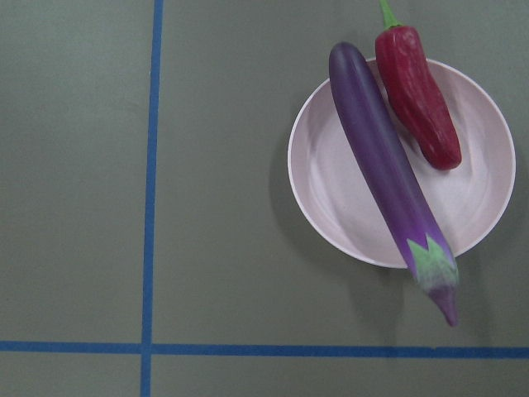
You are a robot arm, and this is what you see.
**Question:** Suppose two copies of the purple eggplant slid sideways at the same speed in opposite directions. Which way, right or left, is the one that exits the photo first going?
**Answer:** Right

**Question:** Moving the purple eggplant which way, right or left, would make it more off-centre in the picture?
**Answer:** Right

